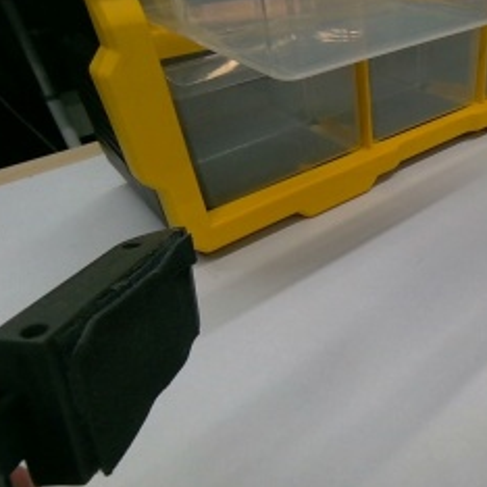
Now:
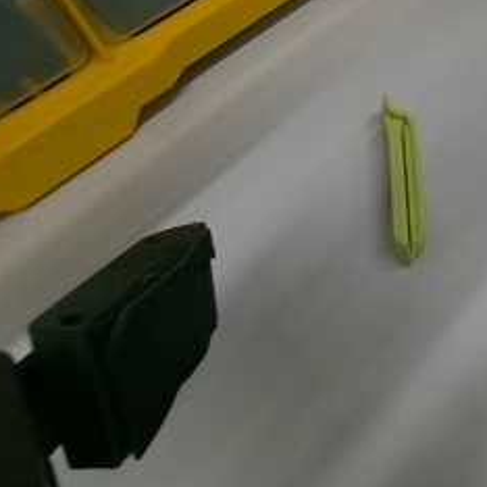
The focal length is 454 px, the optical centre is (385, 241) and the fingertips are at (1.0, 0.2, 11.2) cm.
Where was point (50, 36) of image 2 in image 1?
[335, 139]
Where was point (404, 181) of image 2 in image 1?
out of view
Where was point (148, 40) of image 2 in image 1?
[390, 142]
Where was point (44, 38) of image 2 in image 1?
[332, 140]
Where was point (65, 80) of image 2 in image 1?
[346, 155]
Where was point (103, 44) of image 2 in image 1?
[372, 140]
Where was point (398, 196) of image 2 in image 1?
out of view
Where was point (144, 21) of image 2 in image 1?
[388, 134]
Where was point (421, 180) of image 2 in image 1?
out of view
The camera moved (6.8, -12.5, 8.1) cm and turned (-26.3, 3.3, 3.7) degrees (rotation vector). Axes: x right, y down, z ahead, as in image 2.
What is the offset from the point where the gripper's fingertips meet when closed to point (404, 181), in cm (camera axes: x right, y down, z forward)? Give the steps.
Same point in image 1: out of view, so can't triangulate
Depth ≈ 15.5 cm
Right of the camera = (x - centre x) * depth / focal length = (404 - 385) * 15.5 / 454 = 0.6 cm
Down from the camera = (y - centre y) * depth / focal length = (181 - 241) * 15.5 / 454 = -2.0 cm
From the fingertips = (right, down, depth) - fingertips = (0.6, -2.0, 15.5) - (1.0, 0.2, 11.2) = (-0.4, -2.2, 4.3) cm
Between the fingers? no
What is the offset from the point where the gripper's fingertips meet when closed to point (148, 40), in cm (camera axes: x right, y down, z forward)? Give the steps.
Same point in image 1: (390, 142)
Lens distortion: small
Without the rotation = (390, 142) rotated by (26.3, -3.3, -3.7) degrees = (345, -121)
Shift in x = 345 - 148 = 197 px
Pixels from centre = 345 - 385 = -40 px
Depth = (focal length * move right - pixels from centre * move ahead) / shift = (454 * 6.8 - (-40) * 8.1) / 197 = (3087.2 - (-324)) / 197 = 3411.2 / 197 = 17.3 cm
Right of the camera ≈ -9.1 cm
Down from the camera ≈ -7.8 cm
From the fingertips = (right, down, depth) - fingertips = (-9.1, -7.8, 17.3) - (1.0, 0.2, 11.2) = (-10.1, -8.0, 6.1) cm
Between the fingers? no
